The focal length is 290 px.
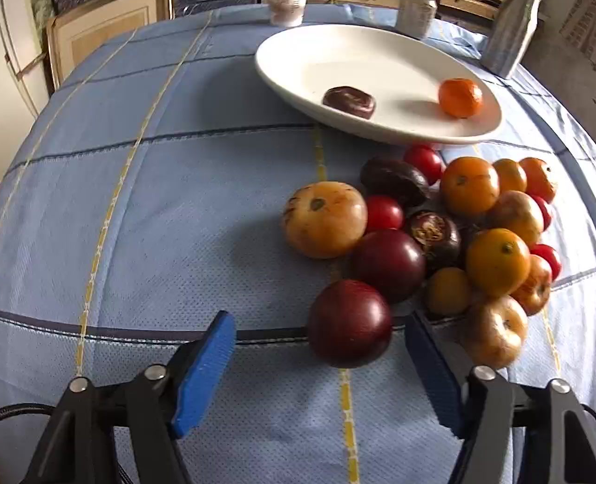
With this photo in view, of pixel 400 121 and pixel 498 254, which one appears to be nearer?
pixel 498 254

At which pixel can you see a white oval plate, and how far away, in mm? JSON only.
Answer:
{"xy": [286, 57], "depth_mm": 259}

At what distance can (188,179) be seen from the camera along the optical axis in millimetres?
194

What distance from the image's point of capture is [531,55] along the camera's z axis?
3.174 feet

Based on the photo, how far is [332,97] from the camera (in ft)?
0.653

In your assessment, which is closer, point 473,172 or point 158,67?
point 473,172

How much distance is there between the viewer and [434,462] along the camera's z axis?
10.6 cm

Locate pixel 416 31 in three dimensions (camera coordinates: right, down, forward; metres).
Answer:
(0.198, -0.371, 0.370)

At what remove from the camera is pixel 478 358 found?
0.117 meters

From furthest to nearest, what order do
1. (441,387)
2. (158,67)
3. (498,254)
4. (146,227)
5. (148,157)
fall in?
1. (158,67)
2. (148,157)
3. (146,227)
4. (498,254)
5. (441,387)

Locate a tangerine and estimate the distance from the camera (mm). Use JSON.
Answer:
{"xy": [460, 97], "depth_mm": 208}

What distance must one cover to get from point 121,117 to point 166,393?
0.913 ft

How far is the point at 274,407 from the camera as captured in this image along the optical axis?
0.124 meters

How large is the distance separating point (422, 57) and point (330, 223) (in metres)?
0.309

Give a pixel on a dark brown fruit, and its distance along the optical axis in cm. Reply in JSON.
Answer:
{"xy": [349, 101], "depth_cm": 19.7}

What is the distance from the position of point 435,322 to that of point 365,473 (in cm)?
9.3

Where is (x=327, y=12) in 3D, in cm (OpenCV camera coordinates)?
(4.5, -43.5, 41.4)

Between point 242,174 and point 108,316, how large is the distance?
0.431ft

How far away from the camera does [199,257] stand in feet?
0.539

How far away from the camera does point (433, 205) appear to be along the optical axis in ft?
0.606
